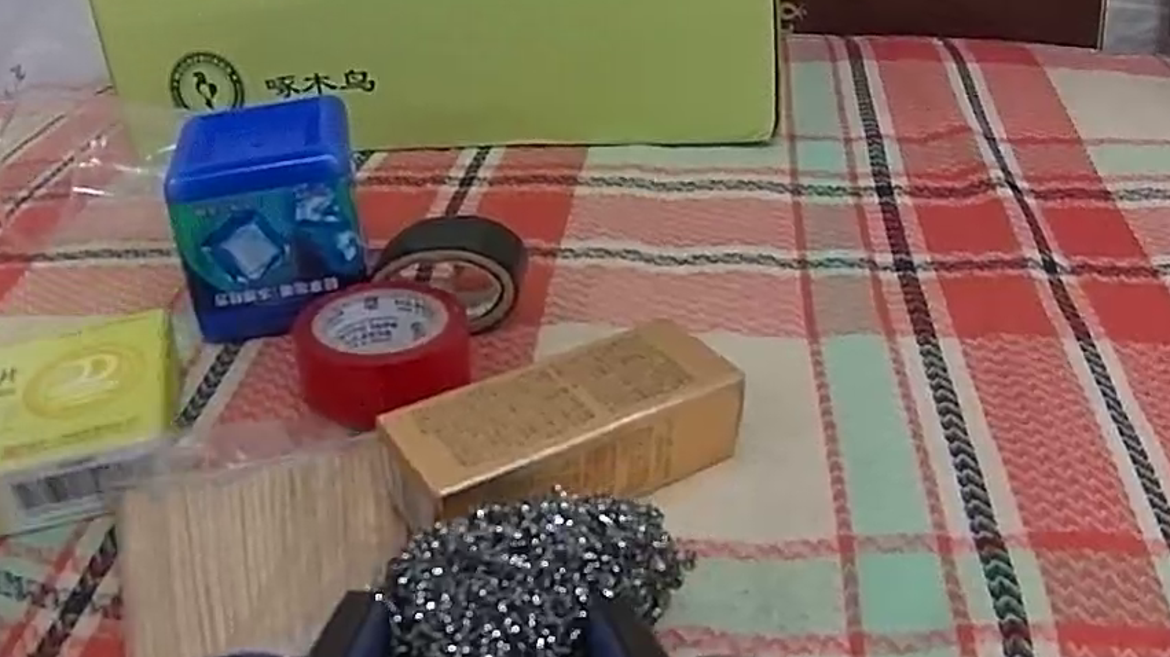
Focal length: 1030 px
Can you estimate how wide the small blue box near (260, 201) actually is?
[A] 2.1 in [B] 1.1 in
A
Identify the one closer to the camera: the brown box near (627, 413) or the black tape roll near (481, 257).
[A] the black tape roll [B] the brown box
B
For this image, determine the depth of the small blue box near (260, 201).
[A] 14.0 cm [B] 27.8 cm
B
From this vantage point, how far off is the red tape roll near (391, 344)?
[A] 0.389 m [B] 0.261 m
B
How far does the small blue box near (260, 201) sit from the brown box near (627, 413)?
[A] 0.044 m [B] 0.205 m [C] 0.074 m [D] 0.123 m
D
